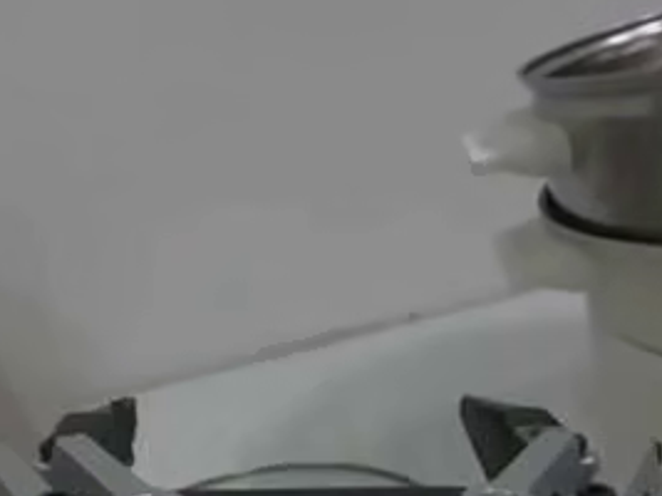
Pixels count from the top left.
The scene depth at the surface at (581, 3) is sixty-eight centimetres.
The direct distance between the surface at (301, 83) and the surface at (18, 38) works out to twenty-five centimetres.
The 3D distance between the surface at (633, 355) and the surface at (283, 43) comes to forty-two centimetres.
Going straight from the surface at (581, 3) to the surface at (564, 333) covers twenty-seven centimetres.
The camera sees the surface at (283, 43) at a depth of sixty-nine centimetres.
Looking through the camera, the surface at (301, 83) is about seventy centimetres away.
